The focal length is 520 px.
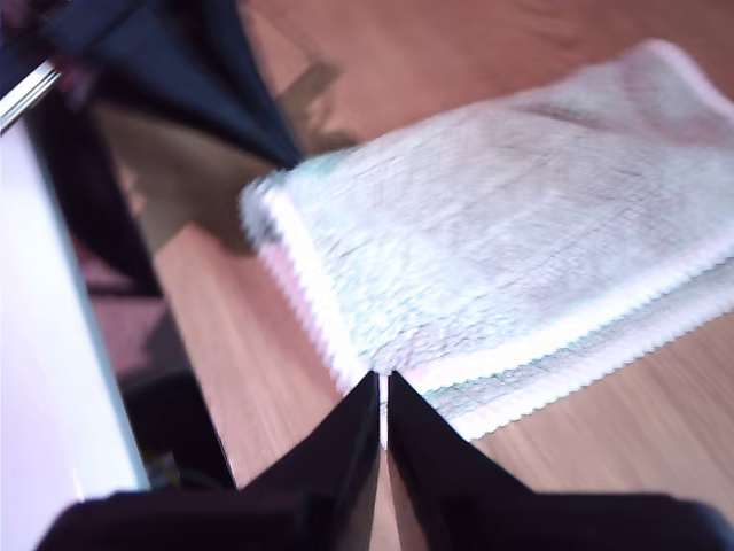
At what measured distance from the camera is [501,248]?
0.252 metres

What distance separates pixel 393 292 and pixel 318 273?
0.117 ft

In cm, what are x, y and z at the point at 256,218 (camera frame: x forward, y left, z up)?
(25.0, 5.7, 2.9)

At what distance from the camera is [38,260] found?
0.761 ft

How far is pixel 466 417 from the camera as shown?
21.2 centimetres

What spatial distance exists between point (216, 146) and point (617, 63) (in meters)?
0.246

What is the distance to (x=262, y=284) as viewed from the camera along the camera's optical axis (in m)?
0.235

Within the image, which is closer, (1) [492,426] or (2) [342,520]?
(2) [342,520]

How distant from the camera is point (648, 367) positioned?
0.229 m

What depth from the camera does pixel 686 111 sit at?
12.04 inches

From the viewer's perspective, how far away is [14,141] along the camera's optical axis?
0.263 m

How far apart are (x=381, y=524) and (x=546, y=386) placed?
88 millimetres

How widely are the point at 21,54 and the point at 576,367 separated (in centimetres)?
23.7

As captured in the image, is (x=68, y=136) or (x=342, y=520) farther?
(x=68, y=136)

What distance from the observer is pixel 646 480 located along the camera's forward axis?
207 mm

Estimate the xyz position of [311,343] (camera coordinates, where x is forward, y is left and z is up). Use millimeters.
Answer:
(223, 27, -28)

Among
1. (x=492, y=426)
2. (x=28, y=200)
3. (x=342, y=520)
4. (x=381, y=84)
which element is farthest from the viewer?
(x=381, y=84)

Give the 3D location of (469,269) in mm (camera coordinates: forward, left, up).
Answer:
(245, -45, 4)

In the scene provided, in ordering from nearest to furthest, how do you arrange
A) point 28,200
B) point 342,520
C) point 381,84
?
point 342,520 < point 28,200 < point 381,84

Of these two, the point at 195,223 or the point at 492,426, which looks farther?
the point at 195,223

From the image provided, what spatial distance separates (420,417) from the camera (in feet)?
0.338

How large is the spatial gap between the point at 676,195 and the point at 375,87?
0.569 feet

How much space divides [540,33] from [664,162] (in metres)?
0.115
